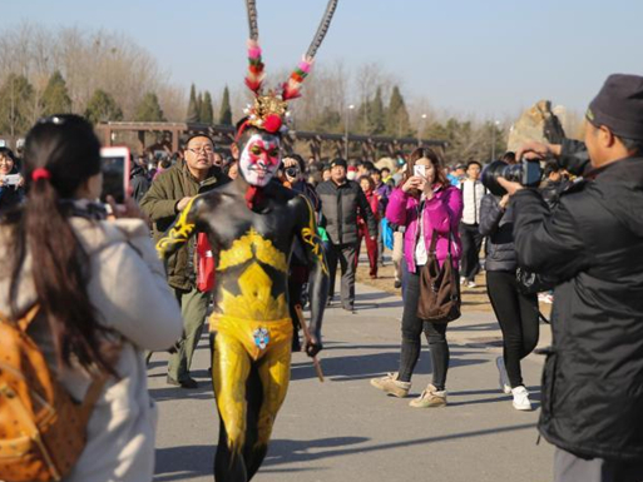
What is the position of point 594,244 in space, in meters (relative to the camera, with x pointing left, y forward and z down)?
(-1.00, 3.76, 0.01)

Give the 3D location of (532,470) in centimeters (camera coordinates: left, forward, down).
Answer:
(-140, 674, 152)

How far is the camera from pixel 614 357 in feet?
12.4

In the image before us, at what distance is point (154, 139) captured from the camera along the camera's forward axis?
5000 cm

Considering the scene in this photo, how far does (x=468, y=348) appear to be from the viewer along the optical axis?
38.9ft

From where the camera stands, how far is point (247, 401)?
497cm

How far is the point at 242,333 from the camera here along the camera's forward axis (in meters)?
4.93

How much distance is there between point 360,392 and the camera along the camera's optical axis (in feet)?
29.8

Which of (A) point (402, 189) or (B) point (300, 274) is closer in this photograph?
(B) point (300, 274)

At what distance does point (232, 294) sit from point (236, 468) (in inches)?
33.5

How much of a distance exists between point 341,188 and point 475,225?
3.87 meters

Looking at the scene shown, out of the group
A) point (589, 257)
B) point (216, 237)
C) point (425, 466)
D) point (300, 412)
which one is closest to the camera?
point (589, 257)

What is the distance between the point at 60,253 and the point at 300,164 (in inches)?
443

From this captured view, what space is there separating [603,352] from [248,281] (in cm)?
190

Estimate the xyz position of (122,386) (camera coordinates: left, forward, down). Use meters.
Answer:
(0.57, 2.88, 0.42)

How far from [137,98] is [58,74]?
762cm

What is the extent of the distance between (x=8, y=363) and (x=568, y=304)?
2.17 meters

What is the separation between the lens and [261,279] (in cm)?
507

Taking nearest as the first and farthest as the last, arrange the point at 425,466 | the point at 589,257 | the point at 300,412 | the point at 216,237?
the point at 589,257
the point at 216,237
the point at 425,466
the point at 300,412

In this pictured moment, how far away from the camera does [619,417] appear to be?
377 centimetres

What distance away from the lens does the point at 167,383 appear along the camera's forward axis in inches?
357
